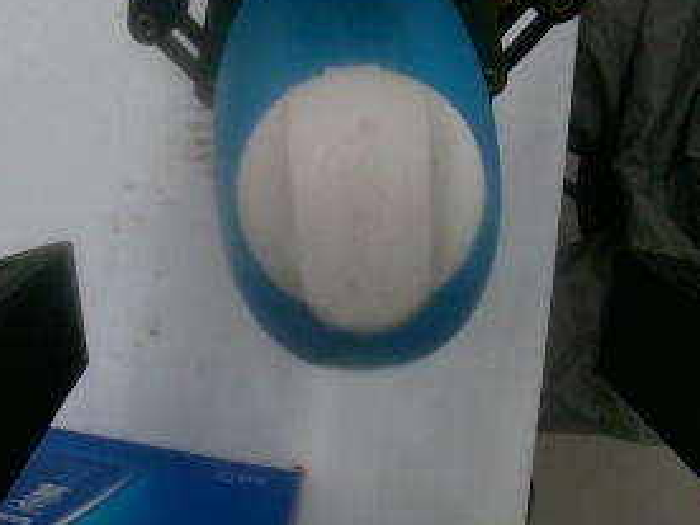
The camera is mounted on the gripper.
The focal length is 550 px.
- Tell me how far into the scene the spot @ (135, 500) sits, measured from the camera. In meters, please. Just the number.
= 0.281
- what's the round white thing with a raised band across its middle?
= looks like a cap or lid
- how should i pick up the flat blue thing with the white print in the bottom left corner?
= grip it by an edge
- What's the as-the-crow-flies distance from the spot @ (135, 500) to the cap @ (358, 214)? In meters, please. Just the number.
= 0.271
- Does point (607, 356) lie beyond 0.17 m of the camera? Write 1 for yes and 0 for no.
= 0
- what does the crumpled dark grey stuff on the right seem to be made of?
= fabric
